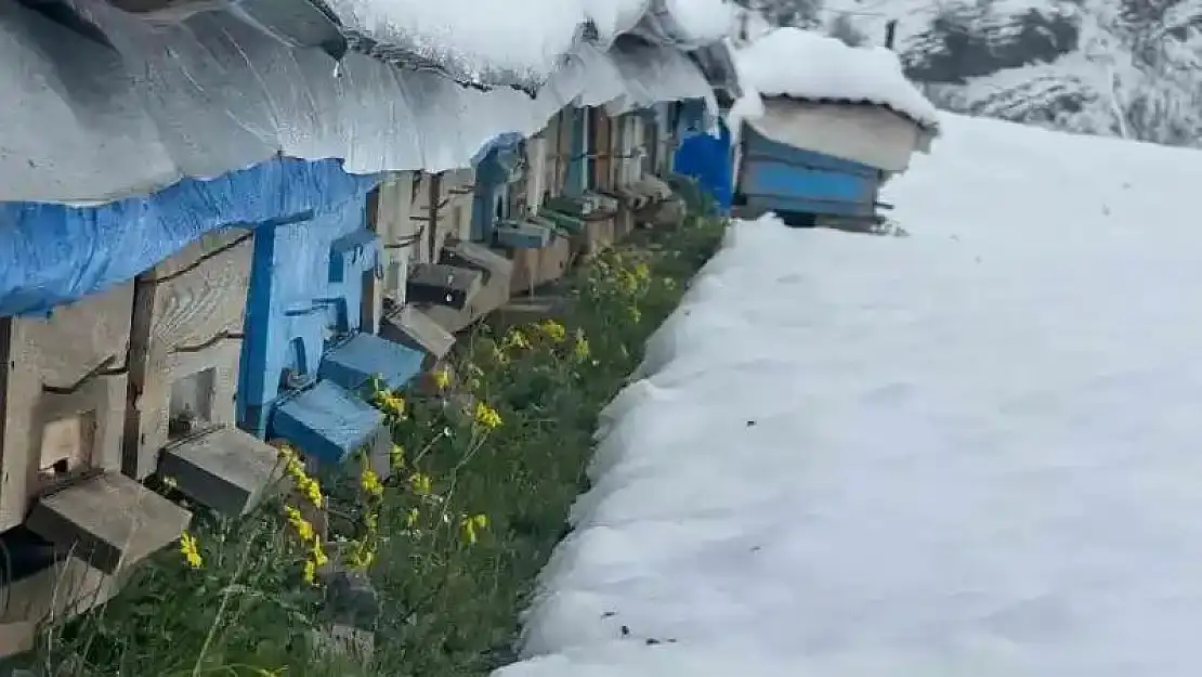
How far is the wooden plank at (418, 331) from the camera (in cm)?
496.9
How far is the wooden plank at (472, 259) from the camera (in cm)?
587.1
